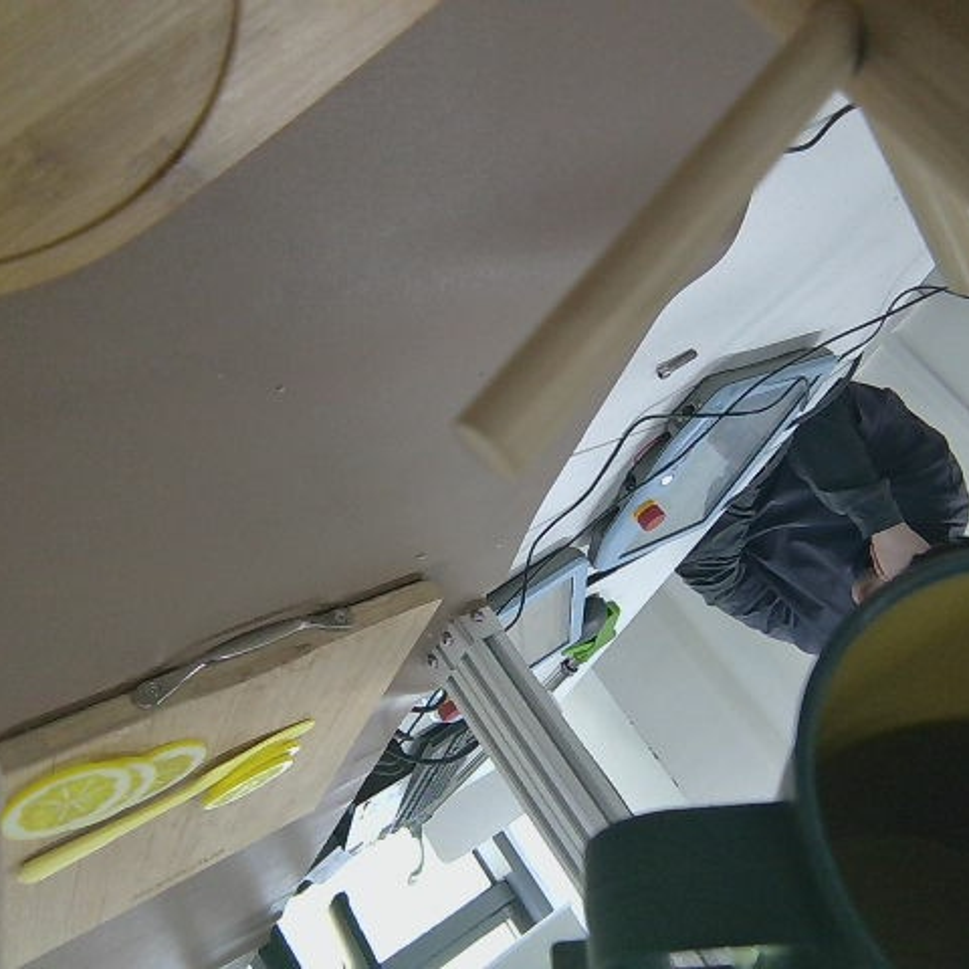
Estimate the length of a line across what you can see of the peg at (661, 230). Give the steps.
Actual size ≈ 1.1 cm
Endpoints: (638, 210), (704, 267)
Size in pixels = √((704 - 638)² + (267 - 210)²) = 87 px
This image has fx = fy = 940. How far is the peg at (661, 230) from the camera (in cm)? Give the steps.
Distance from the camera = focal length · actual size / size in pixels = 940 · 1.1 / 87 = 11.9 cm
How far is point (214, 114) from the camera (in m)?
0.219
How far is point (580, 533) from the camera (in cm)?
100.7
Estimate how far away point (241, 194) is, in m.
0.252
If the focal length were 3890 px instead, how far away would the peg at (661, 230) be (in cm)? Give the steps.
Distance from the camera = focal length · actual size / size in pixels = 3890 · 1.1 / 87 = 49.2 cm
